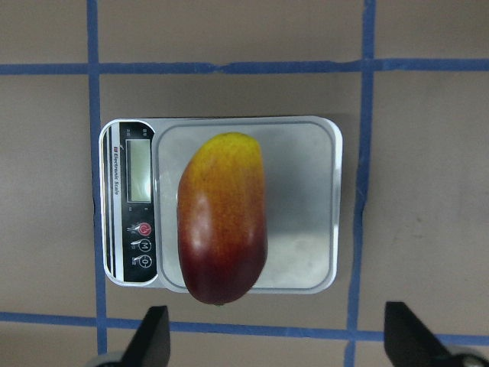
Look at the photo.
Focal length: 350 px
* **left or right from the gripper to the mango at pixel 221,218:** left
* **TCP line-up move for the scale at pixel 145,153:** left by 10.2 cm, up by 6.8 cm
* **gripper advance to level with the mango at pixel 221,218:** 7.0 cm
